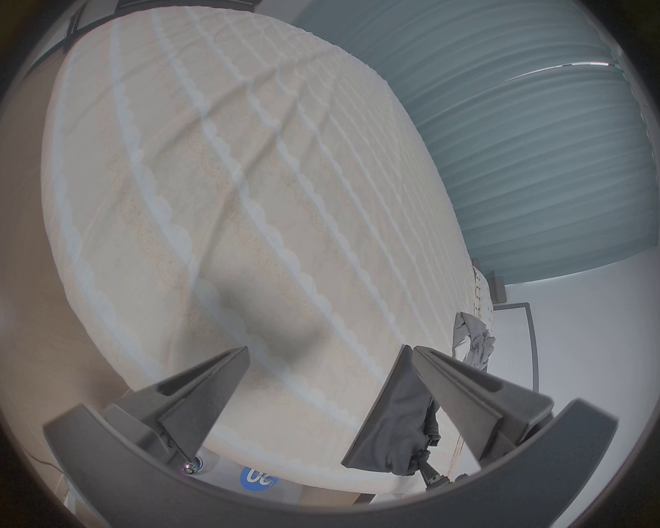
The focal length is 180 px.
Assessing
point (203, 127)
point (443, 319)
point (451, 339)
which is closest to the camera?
point (203, 127)

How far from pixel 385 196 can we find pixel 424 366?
314mm

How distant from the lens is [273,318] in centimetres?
14.8

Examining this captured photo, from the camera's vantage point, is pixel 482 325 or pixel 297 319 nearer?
pixel 297 319

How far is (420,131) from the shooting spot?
1.083 metres

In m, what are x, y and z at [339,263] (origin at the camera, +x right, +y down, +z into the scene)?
(0.012, 0.000, 0.211)

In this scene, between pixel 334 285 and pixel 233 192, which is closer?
pixel 233 192

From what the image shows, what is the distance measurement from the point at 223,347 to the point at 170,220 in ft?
0.345

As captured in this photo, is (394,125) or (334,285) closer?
(334,285)

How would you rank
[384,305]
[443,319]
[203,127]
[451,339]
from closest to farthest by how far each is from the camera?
[203,127] → [384,305] → [443,319] → [451,339]

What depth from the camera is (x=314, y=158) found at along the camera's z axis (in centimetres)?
21.5

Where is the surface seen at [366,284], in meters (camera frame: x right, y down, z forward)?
(0.050, 0.028, 0.237)

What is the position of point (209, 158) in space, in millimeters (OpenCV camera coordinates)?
(-108, -95, 129)

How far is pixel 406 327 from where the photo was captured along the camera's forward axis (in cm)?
29.3

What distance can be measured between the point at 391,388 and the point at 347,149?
392 mm

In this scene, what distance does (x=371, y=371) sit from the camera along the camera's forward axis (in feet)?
0.707

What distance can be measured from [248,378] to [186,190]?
16.0 centimetres

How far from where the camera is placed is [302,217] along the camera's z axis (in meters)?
0.188

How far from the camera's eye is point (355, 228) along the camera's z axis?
24.5 centimetres

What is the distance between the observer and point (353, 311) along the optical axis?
21.4cm

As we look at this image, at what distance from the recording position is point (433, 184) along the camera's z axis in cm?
71.7

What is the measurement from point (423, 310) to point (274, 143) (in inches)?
15.85

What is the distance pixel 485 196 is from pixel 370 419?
1.647m
